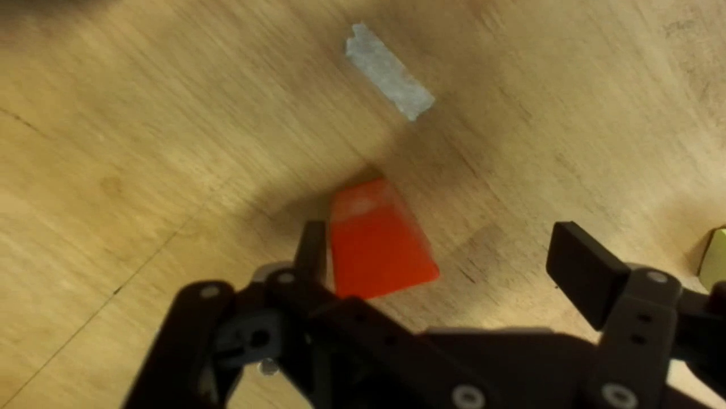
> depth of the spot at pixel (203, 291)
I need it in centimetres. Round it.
10 cm.
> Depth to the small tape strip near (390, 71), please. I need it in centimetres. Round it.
16 cm.
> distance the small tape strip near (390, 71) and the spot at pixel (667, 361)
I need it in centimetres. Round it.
13 cm.
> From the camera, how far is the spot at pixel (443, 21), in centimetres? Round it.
16 cm.
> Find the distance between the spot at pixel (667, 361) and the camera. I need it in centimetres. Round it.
8 cm.
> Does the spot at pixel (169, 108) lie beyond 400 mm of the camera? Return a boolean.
False
